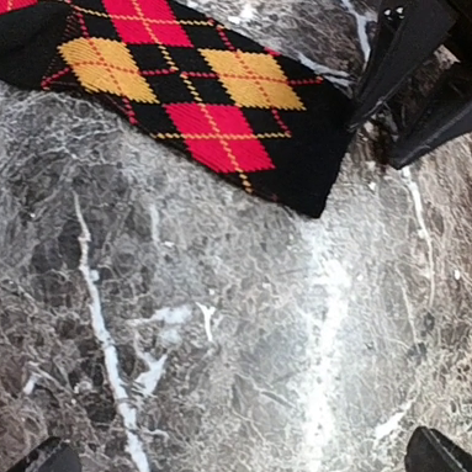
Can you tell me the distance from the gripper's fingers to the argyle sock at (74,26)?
around 20 cm

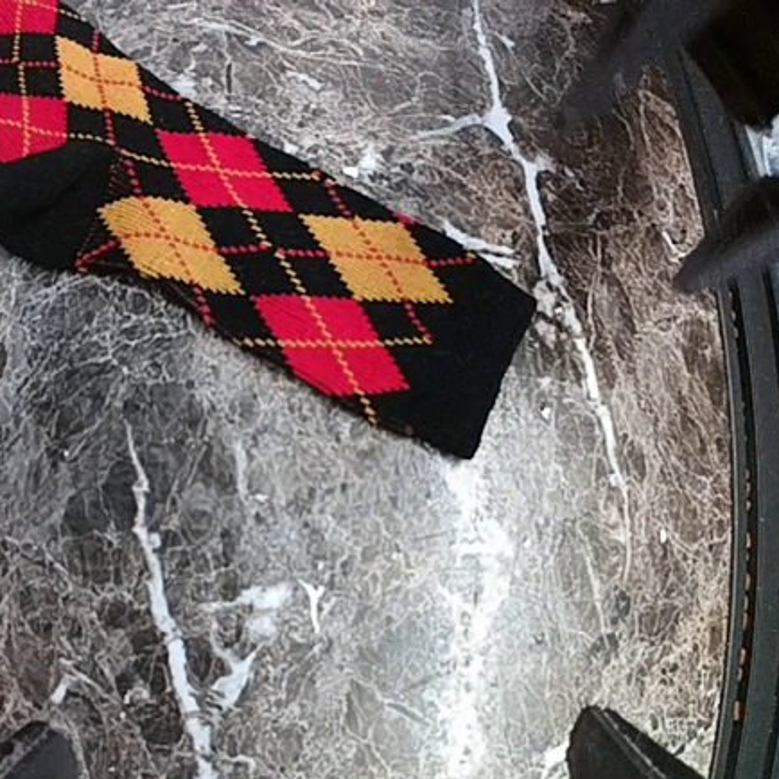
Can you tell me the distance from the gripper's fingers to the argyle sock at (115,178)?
around 19 cm

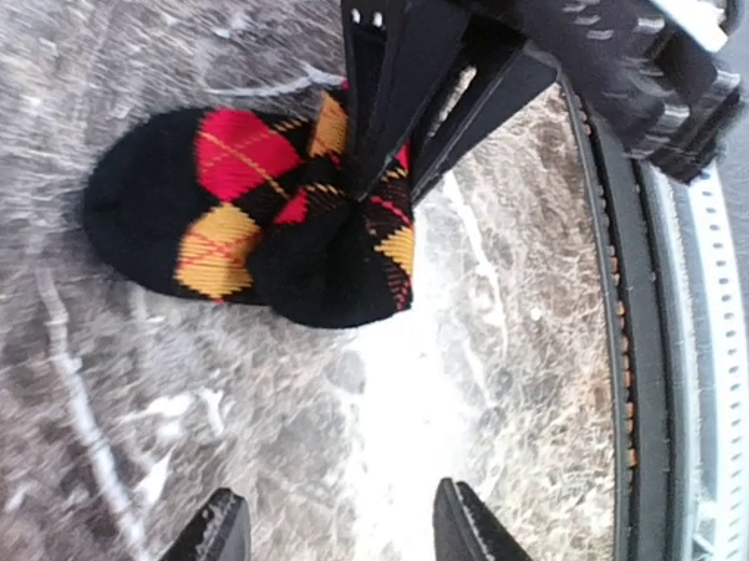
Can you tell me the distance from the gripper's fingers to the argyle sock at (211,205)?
around 12 cm

